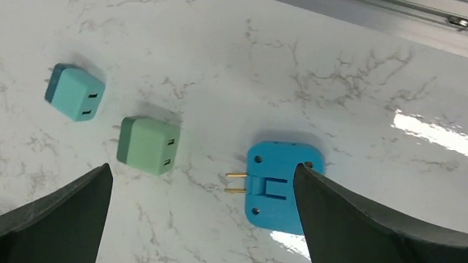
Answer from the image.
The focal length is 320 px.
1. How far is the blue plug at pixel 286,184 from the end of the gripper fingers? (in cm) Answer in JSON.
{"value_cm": 10.3}
